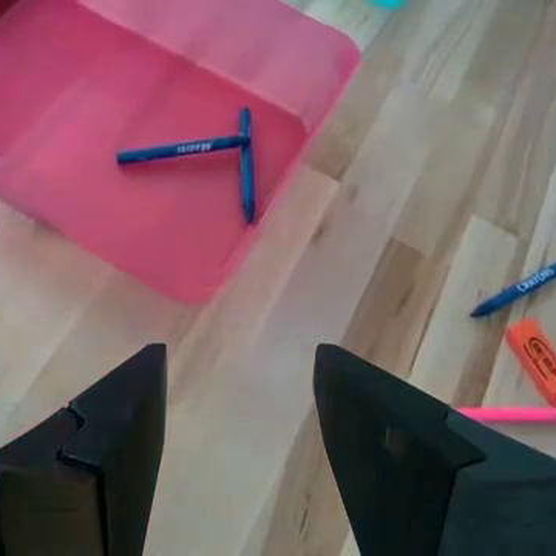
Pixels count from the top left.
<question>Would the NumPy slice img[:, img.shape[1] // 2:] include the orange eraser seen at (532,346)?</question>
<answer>Yes</answer>
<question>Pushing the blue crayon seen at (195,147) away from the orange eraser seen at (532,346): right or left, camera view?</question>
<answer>Left</answer>
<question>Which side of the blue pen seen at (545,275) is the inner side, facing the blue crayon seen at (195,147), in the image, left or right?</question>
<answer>Left</answer>
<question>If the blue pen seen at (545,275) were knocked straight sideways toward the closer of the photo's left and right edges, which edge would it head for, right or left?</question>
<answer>Right</answer>
